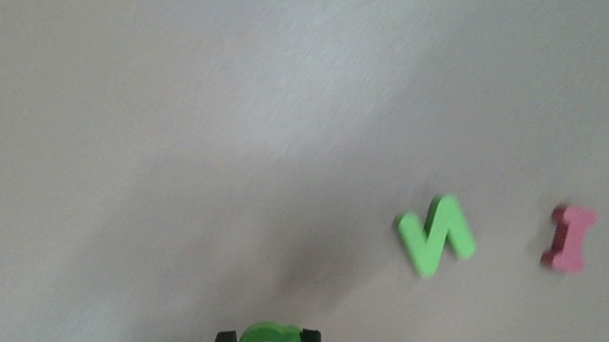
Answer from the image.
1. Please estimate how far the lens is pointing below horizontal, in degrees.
86
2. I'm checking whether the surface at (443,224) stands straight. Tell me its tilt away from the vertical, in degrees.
84
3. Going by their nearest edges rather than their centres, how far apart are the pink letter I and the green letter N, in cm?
4
